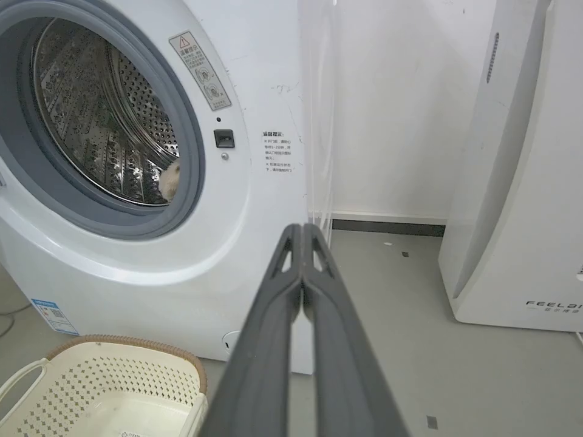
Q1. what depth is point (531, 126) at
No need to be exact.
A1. Close to 41cm.

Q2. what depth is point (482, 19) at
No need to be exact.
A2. Close to 62cm.

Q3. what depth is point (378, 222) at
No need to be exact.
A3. Close to 94cm.

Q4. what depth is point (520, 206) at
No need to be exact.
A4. Close to 47cm.

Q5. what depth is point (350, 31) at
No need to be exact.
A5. Close to 68cm.

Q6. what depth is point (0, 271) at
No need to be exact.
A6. Close to 94cm.

